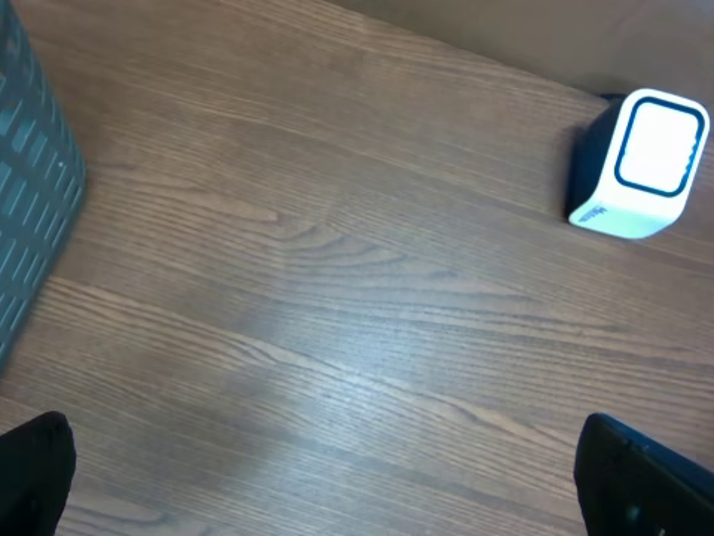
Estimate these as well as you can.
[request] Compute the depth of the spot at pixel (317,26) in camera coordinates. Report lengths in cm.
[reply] 52.3 centimetres from the camera.
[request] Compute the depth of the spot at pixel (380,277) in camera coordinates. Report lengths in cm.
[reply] It's about 47.5 centimetres away.
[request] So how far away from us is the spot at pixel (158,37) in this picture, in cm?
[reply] Around 48.4 centimetres.
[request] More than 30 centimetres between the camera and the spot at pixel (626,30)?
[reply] yep
